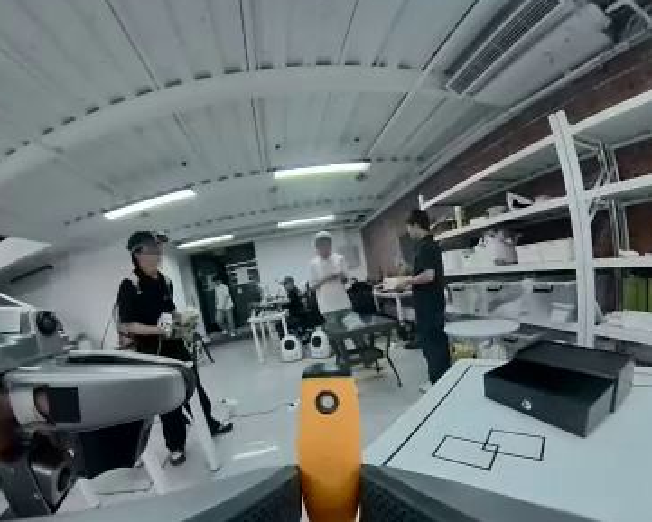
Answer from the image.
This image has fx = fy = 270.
**Tell me the distance between the point at x=374, y=302 and the point at x=145, y=174. Give it in metres.**
Roughly 4.43 m.

**What's the camera depth reading for the point at x=130, y=159 in metres?**
Somewhere near 2.84 m.

**Need to know the nearer one: the point at x=145, y=174 or the point at x=526, y=177.**
The point at x=526, y=177 is nearer the lens.

**How far does the camera sit from the point at x=434, y=309 in metres?**
The depth is 2.08 m.

